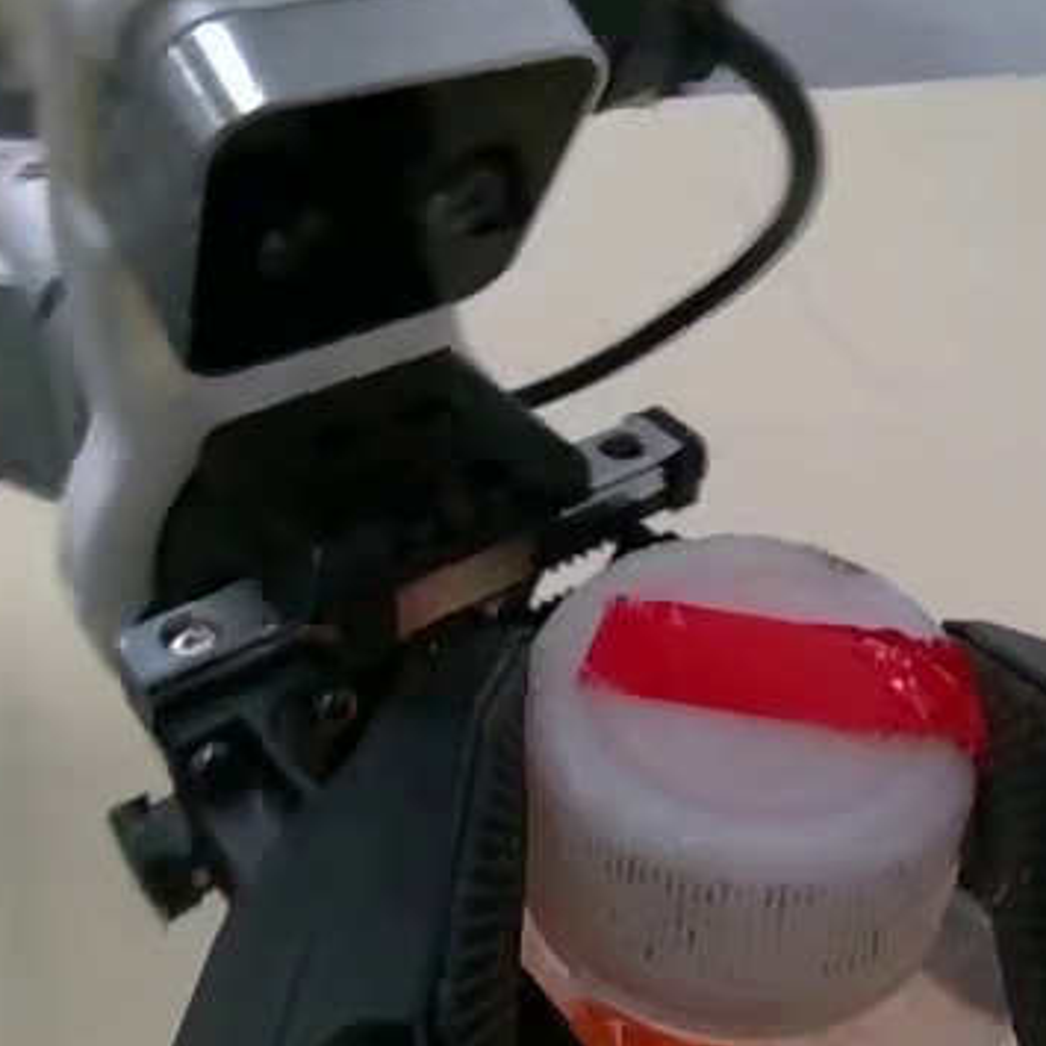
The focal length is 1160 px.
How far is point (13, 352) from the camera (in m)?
0.188
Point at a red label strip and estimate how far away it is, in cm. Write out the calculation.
Location: (811, 673)
Edges: (596, 636), (980, 700)
Apparent span = √((980 - 596)² + (700 - 636)²) = 389 px
Physical span ≈ 3.0 cm
Distance from the camera = focal length · physical span / apparent span = 1160 · 3.0 / 389 = 8.9 cm
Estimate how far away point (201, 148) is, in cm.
9.1
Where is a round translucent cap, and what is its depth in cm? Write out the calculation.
Location: (741, 876)
Edges: (531, 786), (970, 786)
Apparent span = 970 - 531 = 439 px
Physical span ≈ 3.2 cm
Distance from the camera = focal length · physical span / apparent span = 1160 · 3.2 / 439 = 8.5 cm
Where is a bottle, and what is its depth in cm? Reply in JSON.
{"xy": [752, 723], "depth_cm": 8.6}
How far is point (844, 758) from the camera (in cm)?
8.5
